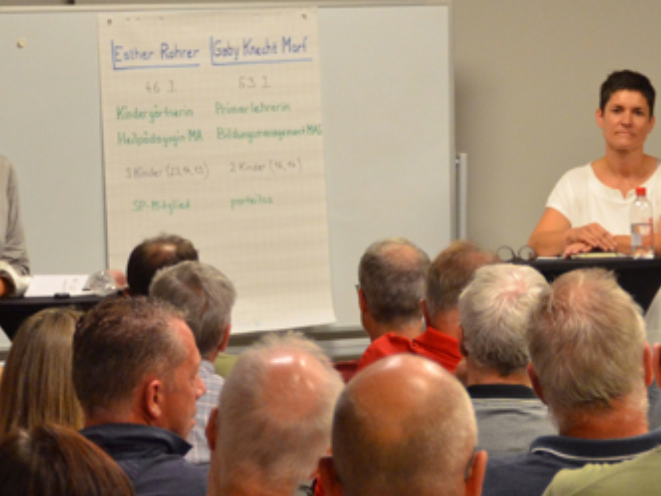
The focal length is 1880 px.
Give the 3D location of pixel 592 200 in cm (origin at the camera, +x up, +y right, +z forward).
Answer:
(17, 93, 668)

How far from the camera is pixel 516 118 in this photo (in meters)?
7.11

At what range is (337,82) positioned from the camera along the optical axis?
6793 mm

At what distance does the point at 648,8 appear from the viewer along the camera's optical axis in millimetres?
7100

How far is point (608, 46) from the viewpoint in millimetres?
7116

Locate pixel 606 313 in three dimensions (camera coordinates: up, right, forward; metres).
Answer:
(-0.11, 0.45, 3.03)

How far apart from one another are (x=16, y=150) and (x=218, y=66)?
0.75m

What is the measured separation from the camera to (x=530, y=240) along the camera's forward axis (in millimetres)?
6798

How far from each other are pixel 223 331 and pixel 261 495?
1.64 metres

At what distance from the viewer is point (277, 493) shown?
8.74ft

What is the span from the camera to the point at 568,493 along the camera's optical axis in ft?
8.63

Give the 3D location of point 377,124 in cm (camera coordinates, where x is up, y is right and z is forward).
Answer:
(45, 17, 682)

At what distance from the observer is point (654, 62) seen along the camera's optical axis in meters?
7.13

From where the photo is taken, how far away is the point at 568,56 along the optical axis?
711cm

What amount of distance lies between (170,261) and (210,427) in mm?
2356

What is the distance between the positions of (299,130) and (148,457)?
3.70 m

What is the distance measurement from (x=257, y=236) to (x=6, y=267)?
4.03 ft

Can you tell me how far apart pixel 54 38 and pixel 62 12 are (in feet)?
0.31
